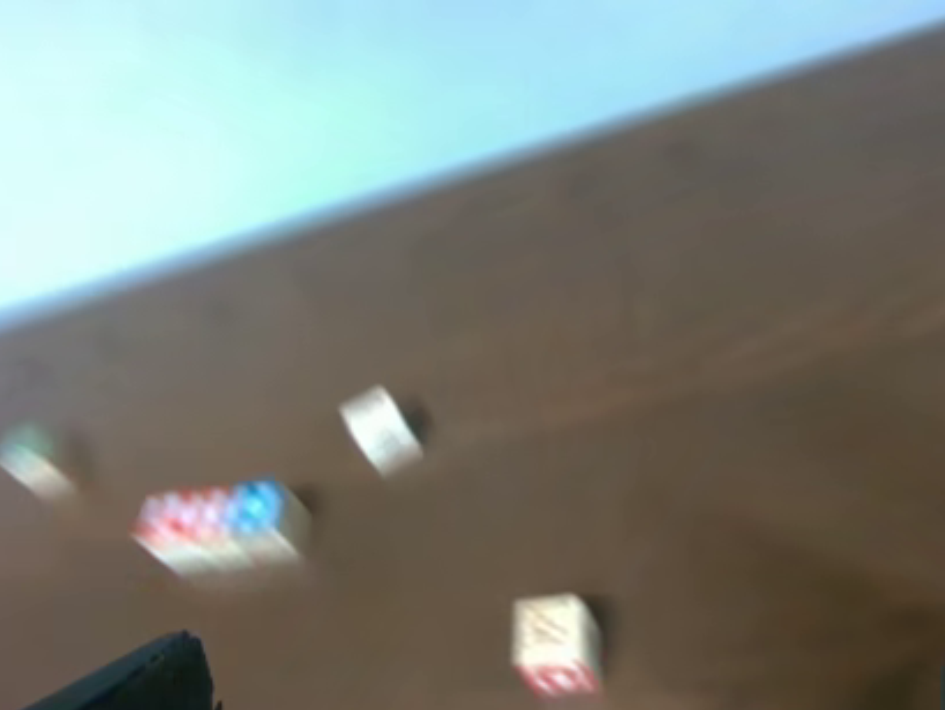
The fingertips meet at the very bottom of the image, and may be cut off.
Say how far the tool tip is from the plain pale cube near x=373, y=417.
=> 0.377m
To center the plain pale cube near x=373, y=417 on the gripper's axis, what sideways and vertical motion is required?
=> 0.118m to the left, then 0.119m down
